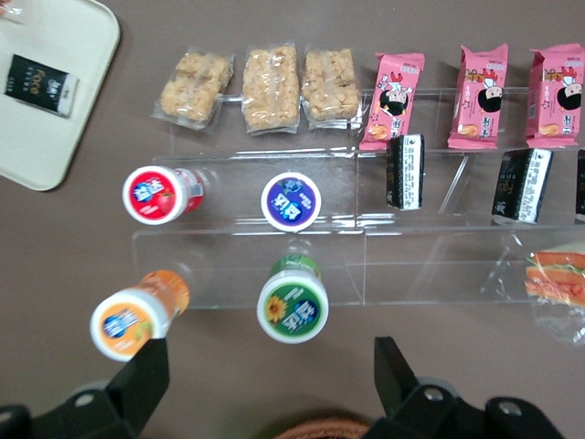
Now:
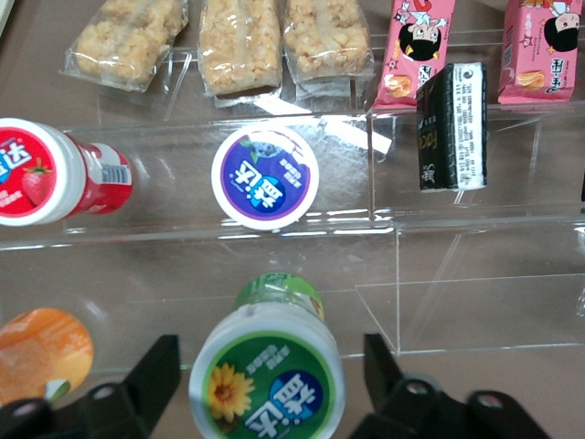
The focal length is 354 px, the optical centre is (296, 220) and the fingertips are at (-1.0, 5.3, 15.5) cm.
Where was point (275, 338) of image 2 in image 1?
[297, 285]
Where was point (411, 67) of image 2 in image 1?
[387, 119]
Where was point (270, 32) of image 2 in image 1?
[292, 90]
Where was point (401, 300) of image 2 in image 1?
[367, 274]
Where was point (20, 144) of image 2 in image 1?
[158, 180]
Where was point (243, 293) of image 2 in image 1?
[276, 265]
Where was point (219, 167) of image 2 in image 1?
[266, 197]
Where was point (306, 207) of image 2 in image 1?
[313, 221]
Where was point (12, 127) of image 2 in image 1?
[153, 171]
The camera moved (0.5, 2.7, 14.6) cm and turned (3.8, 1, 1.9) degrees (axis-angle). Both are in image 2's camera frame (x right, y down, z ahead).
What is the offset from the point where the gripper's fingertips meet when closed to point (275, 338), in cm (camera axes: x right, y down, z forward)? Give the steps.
Same point in image 1: (297, 285)
Lens distortion: small
Without the rotation = (297, 285) rotated by (-3.8, -1, -1.9) degrees = (293, 310)
Disparity in y = 310 − 338 = -28 px
Pixels from centre = 310 − 220 = 90 px
Depth = (focal length × move down − pixels from centre × move ahead) / disparity = (354 × 2.7 − 90 × 14.6) / (-28) = (955.8 − 1314) / (-28) = -358.2 / (-28) = 12.8 cm
Right of the camera = (x − centre x) × depth / focal length = (275 − 296) × 12.8 / 354 = -0.8 cm
Down from the camera = (y − centre y) × depth / focal length = (338 − 220) × 12.8 / 354 = 4.3 cm
From the fingertips = (right, down, depth) − fingertips = (-0.8, 4.3, 12.8) − (-1.0, 5.3, 15.5) = (0.2, -1.0, -2.7) cm
Would the fingertips close on that exact spot? maybe
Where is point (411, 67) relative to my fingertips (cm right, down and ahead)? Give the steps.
Same point in image 1: (387, 119)
Lens distortion: small
Without the rotation = (387, 119) rotated by (-3.8, -1, -1.9) degrees = (376, 142)
Disparity in y = 142 − 67 = 75 px
Pixels from centre = 142 − 220 = -78 px
Depth = (focal length × move down − pixels from centre × move ahead) / disparity = (354 × 2.7 − (-78) × 14.6) / 75 = (955.8 − (-1138.8)) / 75 = 2094.6 / 75 = 27.9 cm
Right of the camera = (x − centre x) × depth / focal length = (411 − 296) × 27.9 / 354 = 9.1 cm
Down from the camera = (y − centre y) × depth / focal length = (67 − 220) × 27.9 / 354 = -12.1 cm
From the fingertips = (right, down, depth) − fingertips = (9.1, -12.1, 27.9) − (-1.0, 5.3, 15.5) = (10.1, -17.4, 12.4) cm
Would the fingertips close on that exact spot? no
